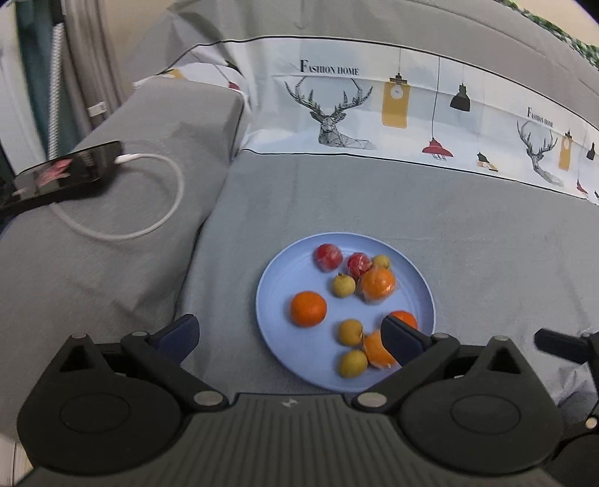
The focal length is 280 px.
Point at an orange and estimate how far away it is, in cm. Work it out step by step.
Location: (309, 309)
Edge pixels: (289, 307), (327, 311)
Size in pixels = sqrt((327 - 289)**2 + (311 - 307)**2) = 38 px
Real size ~ 3.9 cm
Depth = focal length * real size / size in pixels = 280 * 3.9 / 38 = 28.7 cm
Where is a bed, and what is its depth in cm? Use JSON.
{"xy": [468, 239], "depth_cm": 38.3}
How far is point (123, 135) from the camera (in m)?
0.257
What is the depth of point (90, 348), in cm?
7.2
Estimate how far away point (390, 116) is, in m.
0.557
